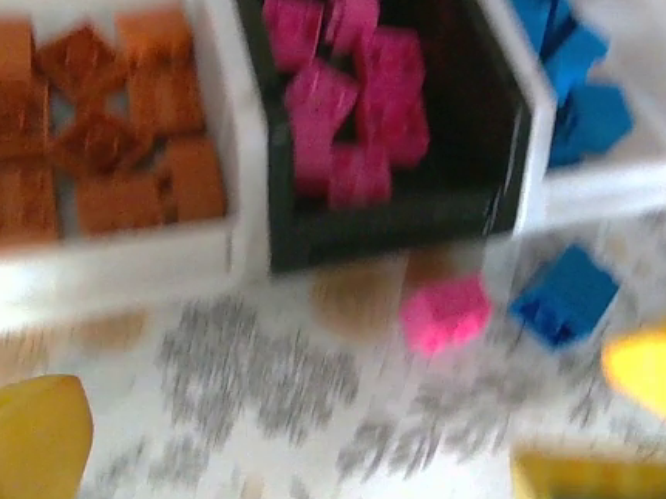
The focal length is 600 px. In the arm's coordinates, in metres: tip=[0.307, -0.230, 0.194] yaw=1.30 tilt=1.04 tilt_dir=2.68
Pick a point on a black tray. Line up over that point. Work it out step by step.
Black tray: at (379, 234)
Where the gripper would land: (248, 494)
Error right in the image: about 0.041 m
Error up in the image: about 0.099 m
Image right, in the arm's axes = (cos(yaw), sin(yaw)) = (cos(1.30), sin(1.30)) = (0.267, 0.964)
Image up, in the arm's axes = (-sin(yaw), cos(yaw)) = (-0.964, 0.267)
Move = error right * image right + error up * image up = 0.041 * (0.267, 0.964) + 0.099 * (-0.964, 0.267) = (-0.084, 0.066) m
Goal = tip + move = (0.307, -0.230) + (-0.084, 0.066) = (0.223, -0.164) m
Distance to move = sqrt((-0.084)^2 + 0.066^2) = 0.107 m
Lined up before moving (within 0.02 m)? 0.107 >= 0.02, so no
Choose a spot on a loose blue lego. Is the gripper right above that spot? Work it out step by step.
Loose blue lego: at (564, 292)
Where the gripper would land: (248, 494)
Error right in the image: about 0.134 m
Error up in the image: about 0.084 m
Image right, in the arm's axes = (cos(yaw), sin(yaw)) = (cos(1.30), sin(1.30)) = (0.267, 0.964)
Image up, in the arm's axes = (-sin(yaw), cos(yaw)) = (-0.964, 0.267)
Move = error right * image right + error up * image up = 0.134 * (0.267, 0.964) + 0.084 * (-0.964, 0.267) = (-0.045, 0.152) m
Goal = tip + move = (0.307, -0.230) + (-0.045, 0.152) = (0.262, -0.078) m
Distance to move = sqrt((-0.045)^2 + 0.152^2) = 0.159 m
Lined up (within 0.02 m)? 0.159 >= 0.02, so no
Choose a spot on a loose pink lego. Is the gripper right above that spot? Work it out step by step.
Loose pink lego: at (444, 314)
Where the gripper would land: (248, 494)
Error right in the image: about 0.072 m
Error up in the image: about 0.068 m
Image right, in the arm's axes = (cos(yaw), sin(yaw)) = (cos(1.30), sin(1.30)) = (0.267, 0.964)
Image up, in the arm's axes = (-sin(yaw), cos(yaw)) = (-0.964, 0.267)
Move = error right * image right + error up * image up = 0.072 * (0.267, 0.964) + 0.068 * (-0.964, 0.267) = (-0.046, 0.088) m
Goal = tip + move = (0.307, -0.230) + (-0.046, 0.088) = (0.261, -0.142) m
Distance to move = sqrt((-0.046)^2 + 0.088^2) = 0.099 m
Lined up (within 0.02 m)? 0.099 >= 0.02, so no
